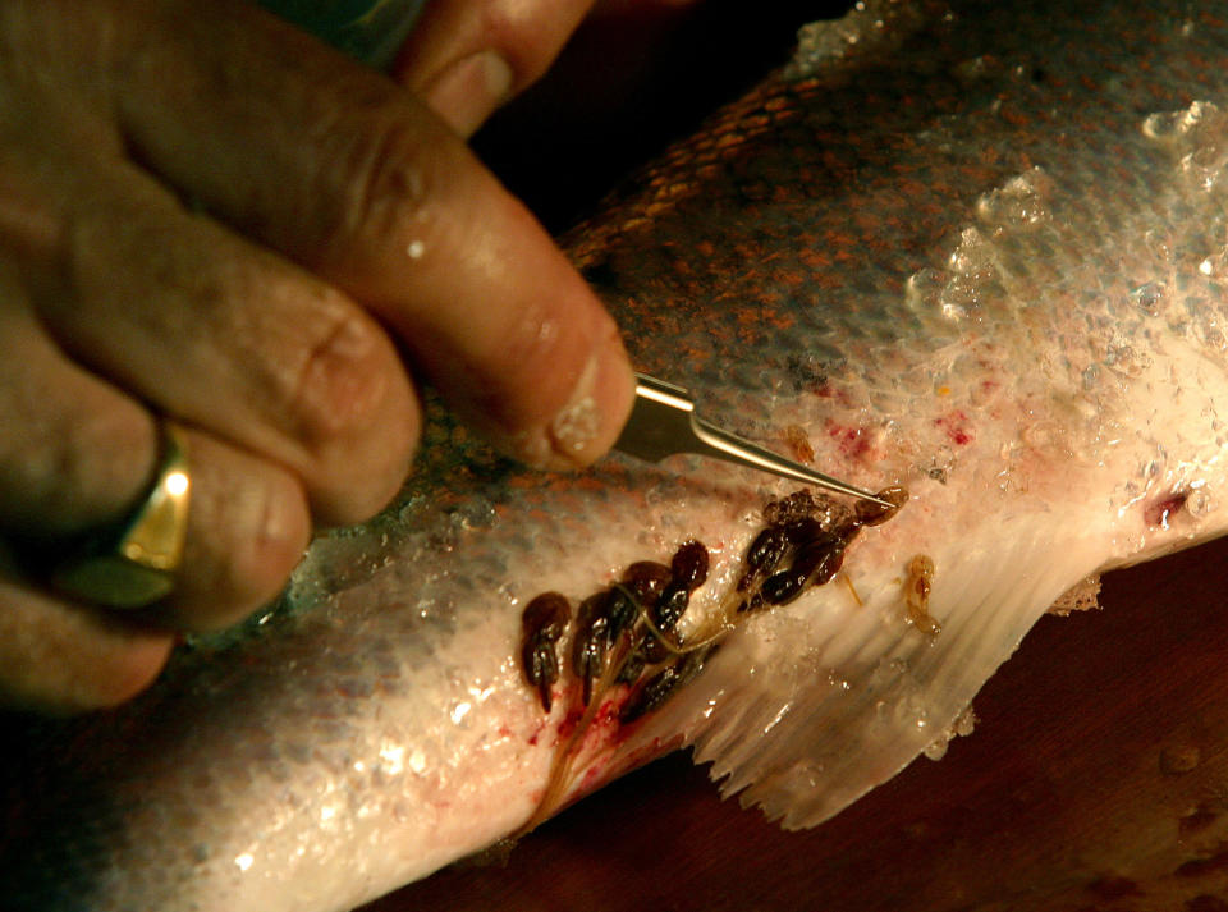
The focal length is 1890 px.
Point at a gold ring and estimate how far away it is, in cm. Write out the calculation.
Pixel: (136, 540)
Edges: (94, 603), (186, 443)
Size in the image = sqrt((186 - 94)^2 + (603 - 443)^2) = 185 px
True size: about 2.1 cm
Depth = focal length * true size / size in the image = 1890 * 2.1 / 185 = 21.5 cm
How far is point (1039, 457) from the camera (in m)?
0.311
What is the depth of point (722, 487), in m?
0.293
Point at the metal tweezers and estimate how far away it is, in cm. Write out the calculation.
Pixel: (701, 438)
Edges: (632, 412), (890, 504)
Size in the image = sqrt((890 - 632)^2 + (504 - 412)^2) = 274 px
True size: about 3.7 cm
Depth = focal length * true size / size in the image = 1890 * 3.7 / 274 = 25.5 cm
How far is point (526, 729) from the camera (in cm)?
28.1
